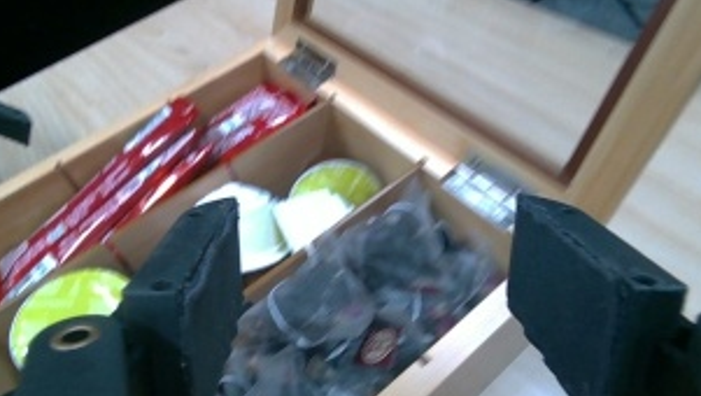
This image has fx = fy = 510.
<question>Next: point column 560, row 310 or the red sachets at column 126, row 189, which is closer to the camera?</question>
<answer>Point column 560, row 310, it seems.</answer>
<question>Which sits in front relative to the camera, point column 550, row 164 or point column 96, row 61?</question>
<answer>Closer: point column 550, row 164</answer>
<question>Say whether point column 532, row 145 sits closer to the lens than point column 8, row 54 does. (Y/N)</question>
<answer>Y.</answer>
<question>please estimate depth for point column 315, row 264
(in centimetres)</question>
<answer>Somewhere near 21.3 cm.</answer>
